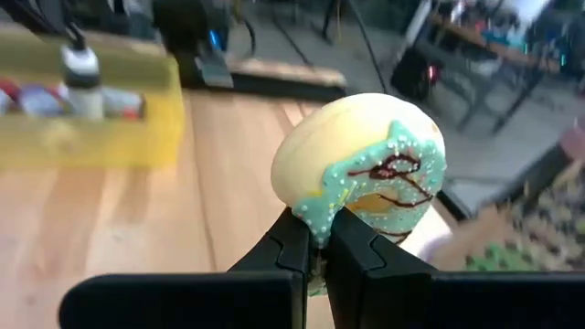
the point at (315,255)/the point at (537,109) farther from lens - the point at (537,109)
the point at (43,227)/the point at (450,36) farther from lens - the point at (450,36)
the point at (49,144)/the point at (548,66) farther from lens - the point at (548,66)
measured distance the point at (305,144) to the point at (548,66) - 4148 millimetres
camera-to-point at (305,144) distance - 87 millimetres
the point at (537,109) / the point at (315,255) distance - 5657 millimetres
